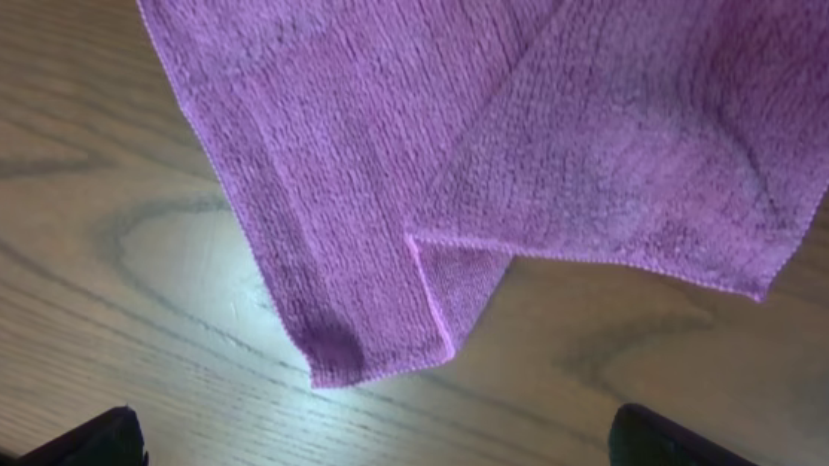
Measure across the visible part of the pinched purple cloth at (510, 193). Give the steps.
Actual span ≈ 23.3 cm
Endpoints: (226, 193), (822, 193)
Apparent span = 822 − 226 = 596 px
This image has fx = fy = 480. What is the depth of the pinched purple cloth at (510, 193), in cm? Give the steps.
Depth = focal length × actual span / apparent span = 480 × 23.3 / 596 = 18.8 cm
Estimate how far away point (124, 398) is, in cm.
26.8
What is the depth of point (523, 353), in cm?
21.5
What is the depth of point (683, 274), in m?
0.19
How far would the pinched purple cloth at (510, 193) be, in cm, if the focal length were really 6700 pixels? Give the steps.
Depth = focal length × actual span / apparent span = 6700 × 23.3 / 596 = 261.9 cm
